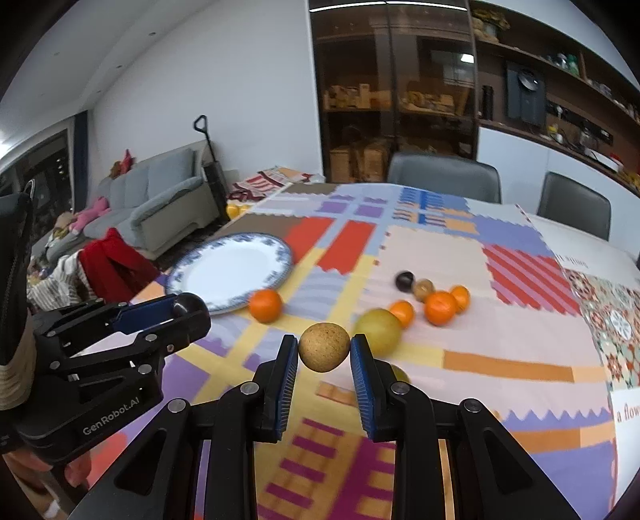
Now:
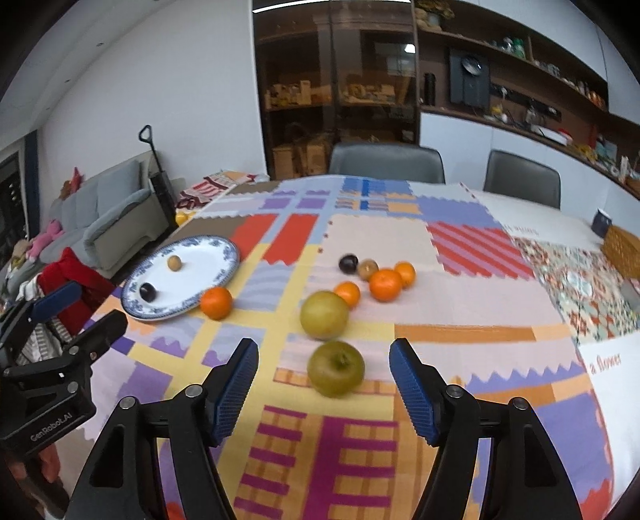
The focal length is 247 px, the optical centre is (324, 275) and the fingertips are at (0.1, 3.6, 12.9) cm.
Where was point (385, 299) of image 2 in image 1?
[439, 323]
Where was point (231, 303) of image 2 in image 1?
[280, 307]
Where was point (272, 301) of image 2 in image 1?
[323, 310]
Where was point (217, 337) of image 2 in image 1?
[262, 341]
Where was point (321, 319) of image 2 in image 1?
[374, 338]
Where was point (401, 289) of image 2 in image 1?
[454, 313]
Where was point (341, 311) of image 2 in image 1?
[395, 332]
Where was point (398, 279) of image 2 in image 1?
[453, 303]
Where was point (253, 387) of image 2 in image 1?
[294, 398]
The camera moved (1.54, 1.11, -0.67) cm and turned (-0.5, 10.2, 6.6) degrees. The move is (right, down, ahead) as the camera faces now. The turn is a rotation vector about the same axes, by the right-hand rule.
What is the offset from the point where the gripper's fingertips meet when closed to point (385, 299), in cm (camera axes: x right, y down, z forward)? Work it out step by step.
In image 1: (439, 323)
Lens distortion: small
Without the rotation = (439, 323) rotated by (0.5, -10.2, -6.6) degrees = (393, 308)
Disparity in y = 308 - 299 = 9 px, too small to triangulate
Depth by eye: about 28.0 cm
Right of the camera: about 7.2 cm
Down from the camera: about 2.7 cm
From the fingertips = (right, down, depth) - fingertips = (7.2, 2.7, 28.0) - (0.1, 3.6, 12.9) = (7.1, -0.9, 15.1) cm
Between the fingers? no
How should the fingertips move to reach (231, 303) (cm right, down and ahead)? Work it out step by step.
In image 1: (280, 307)
Lens distortion: small
Without the rotation = (280, 307) rotated by (0.5, -10.2, -6.6) degrees = (237, 314)
Disparity in y = 314 - 303 = 11 px
Pixels from centre = 314 - 275 = 39 px
Depth = (focal length * move down - pixels from centre * move ahead) / disparity = (247 * 1.11 - 39 * (-0.67)) / 11 = (274.17 - (-26.13)) / 11 = 300.3 / 11 = 27.3 cm
Right of the camera: about -10.9 cm
Down from the camera: about 3.2 cm
From the fingertips = (right, down, depth) - fingertips = (-10.9, 3.2, 27.3) - (0.1, 3.6, 12.9) = (-11.0, -0.4, 14.4) cm
Between the fingers? no
